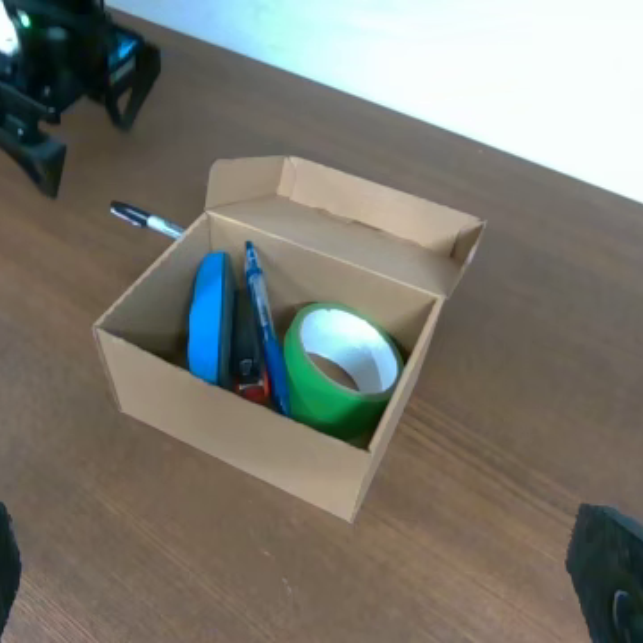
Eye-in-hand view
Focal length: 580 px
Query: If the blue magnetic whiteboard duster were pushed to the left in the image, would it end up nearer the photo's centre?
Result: No
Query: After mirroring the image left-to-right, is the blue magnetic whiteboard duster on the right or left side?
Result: Right
